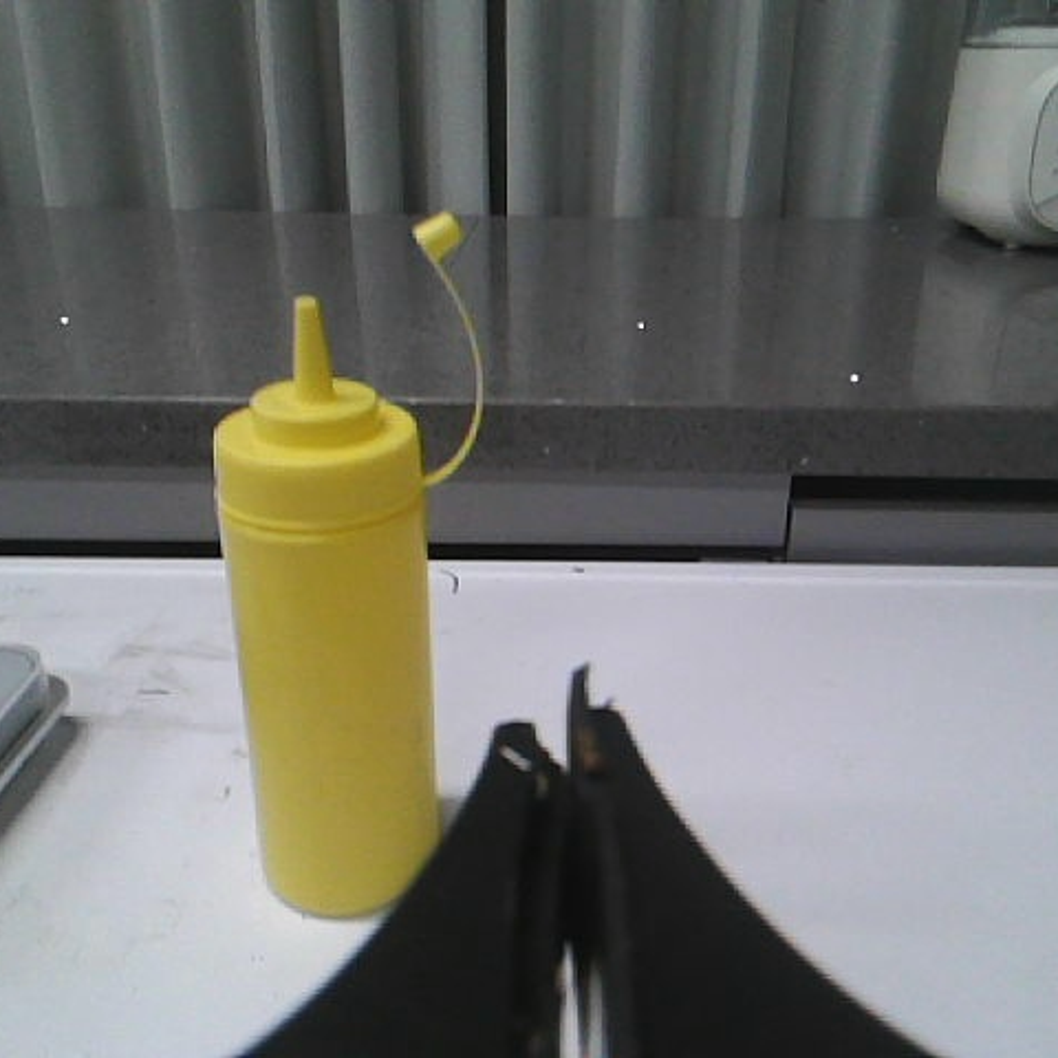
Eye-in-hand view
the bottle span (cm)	21
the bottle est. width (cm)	6
